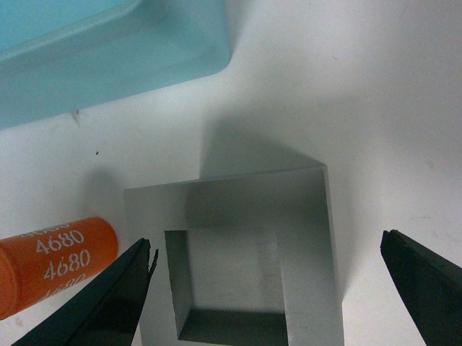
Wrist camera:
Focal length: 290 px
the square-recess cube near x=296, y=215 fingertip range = 2cm.
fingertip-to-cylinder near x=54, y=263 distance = 15cm.
